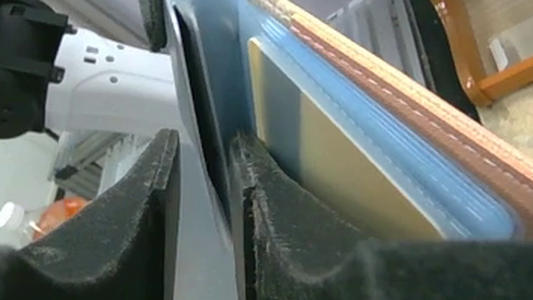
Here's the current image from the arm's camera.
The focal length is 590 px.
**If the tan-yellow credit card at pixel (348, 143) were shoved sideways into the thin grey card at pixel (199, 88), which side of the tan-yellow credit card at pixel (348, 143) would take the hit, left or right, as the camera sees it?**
left

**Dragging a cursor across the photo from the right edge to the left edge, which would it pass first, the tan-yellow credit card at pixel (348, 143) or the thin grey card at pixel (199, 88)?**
the tan-yellow credit card

